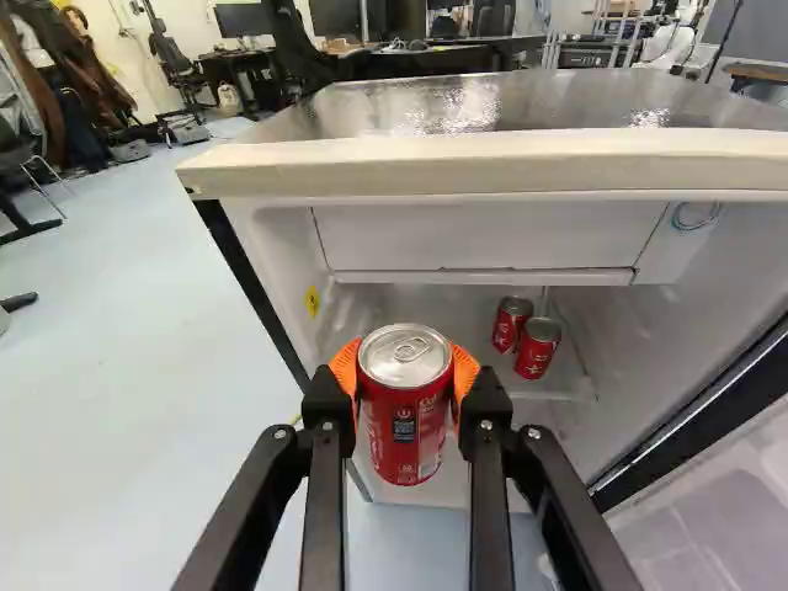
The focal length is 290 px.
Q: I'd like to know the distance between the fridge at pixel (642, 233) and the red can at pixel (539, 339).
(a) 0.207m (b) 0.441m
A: (a) 0.207m
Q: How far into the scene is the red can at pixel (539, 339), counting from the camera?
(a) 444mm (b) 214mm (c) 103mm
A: (a) 444mm
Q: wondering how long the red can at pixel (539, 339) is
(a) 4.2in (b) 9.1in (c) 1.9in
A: (a) 4.2in
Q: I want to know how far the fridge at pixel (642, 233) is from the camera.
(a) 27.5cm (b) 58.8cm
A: (a) 27.5cm
